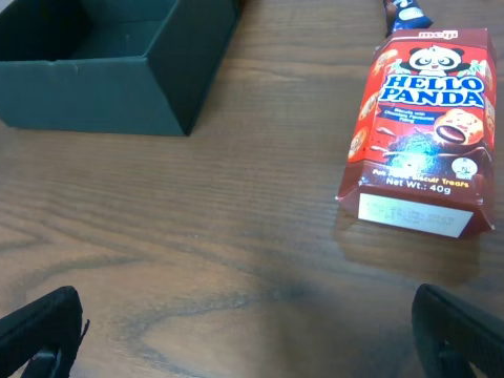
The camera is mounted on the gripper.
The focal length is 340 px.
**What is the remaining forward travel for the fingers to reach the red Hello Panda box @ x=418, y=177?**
Approx. 0.089 meters

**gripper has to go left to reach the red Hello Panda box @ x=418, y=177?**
No

